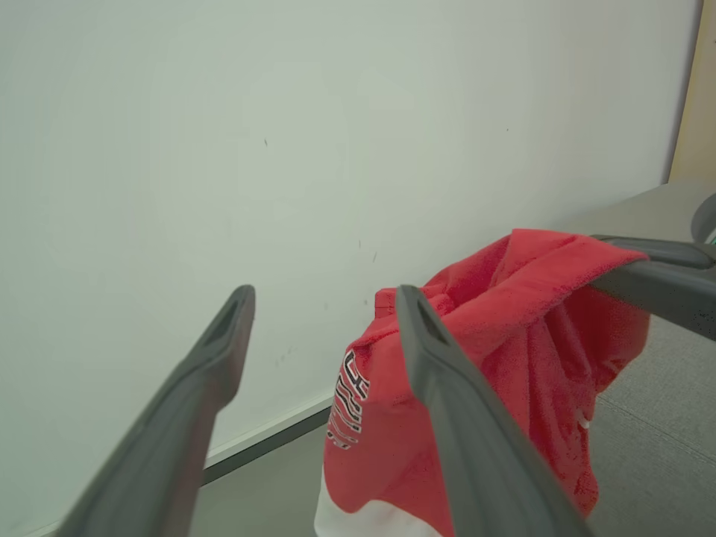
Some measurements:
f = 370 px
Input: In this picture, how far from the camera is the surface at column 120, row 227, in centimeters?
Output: It's about 47.0cm away.
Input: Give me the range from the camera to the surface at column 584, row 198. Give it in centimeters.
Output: Approximately 117.4cm.
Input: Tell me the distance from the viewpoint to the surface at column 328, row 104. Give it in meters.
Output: Somewhere near 0.604m.
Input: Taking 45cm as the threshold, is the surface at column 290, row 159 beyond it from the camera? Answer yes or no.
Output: Yes.
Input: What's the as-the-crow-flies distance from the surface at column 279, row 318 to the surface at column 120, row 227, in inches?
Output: It's about 12.0in.
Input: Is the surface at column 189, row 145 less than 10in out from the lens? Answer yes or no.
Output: No.
